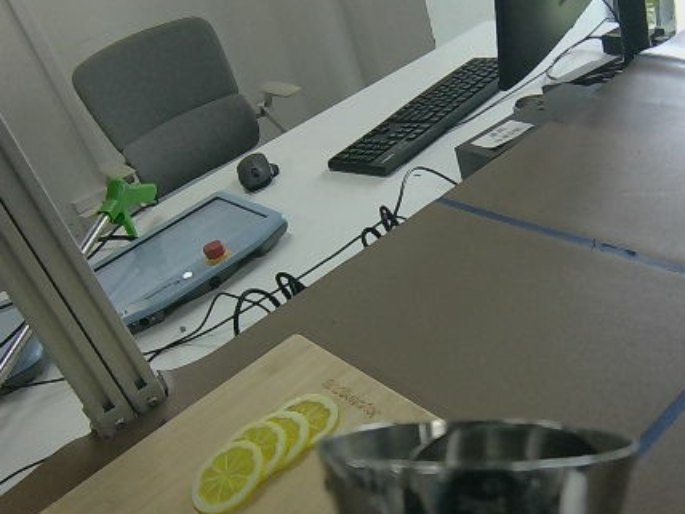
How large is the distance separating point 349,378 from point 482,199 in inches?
12.53

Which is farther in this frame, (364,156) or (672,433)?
(364,156)

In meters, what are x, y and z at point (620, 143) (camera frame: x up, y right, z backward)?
(0.132, 0.322, -0.849)

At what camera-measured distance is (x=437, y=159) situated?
4.010ft

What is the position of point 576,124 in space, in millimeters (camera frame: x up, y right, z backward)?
(167, 295, -927)

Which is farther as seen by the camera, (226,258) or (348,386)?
(226,258)

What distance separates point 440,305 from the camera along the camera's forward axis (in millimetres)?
684

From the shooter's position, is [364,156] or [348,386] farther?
[364,156]

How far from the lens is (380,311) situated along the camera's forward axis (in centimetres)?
70.7

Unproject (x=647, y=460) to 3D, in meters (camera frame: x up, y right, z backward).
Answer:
(-0.132, 0.199, -0.464)

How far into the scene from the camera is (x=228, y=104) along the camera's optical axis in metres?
2.393

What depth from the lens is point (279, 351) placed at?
0.674m

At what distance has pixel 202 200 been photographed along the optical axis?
4.188ft

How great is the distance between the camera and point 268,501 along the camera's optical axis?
0.519 metres

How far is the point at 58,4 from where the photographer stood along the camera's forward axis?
243.2 cm

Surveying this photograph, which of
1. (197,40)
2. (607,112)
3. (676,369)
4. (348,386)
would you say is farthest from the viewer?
(197,40)

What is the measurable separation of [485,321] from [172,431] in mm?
281

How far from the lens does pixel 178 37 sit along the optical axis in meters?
2.300

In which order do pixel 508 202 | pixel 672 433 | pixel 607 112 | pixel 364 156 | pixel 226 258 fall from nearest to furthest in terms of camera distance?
pixel 672 433, pixel 508 202, pixel 607 112, pixel 226 258, pixel 364 156

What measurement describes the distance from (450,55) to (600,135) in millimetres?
861

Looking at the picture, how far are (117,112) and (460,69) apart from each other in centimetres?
113.6

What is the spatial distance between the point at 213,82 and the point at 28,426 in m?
1.630

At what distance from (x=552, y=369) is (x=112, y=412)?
1.237 ft
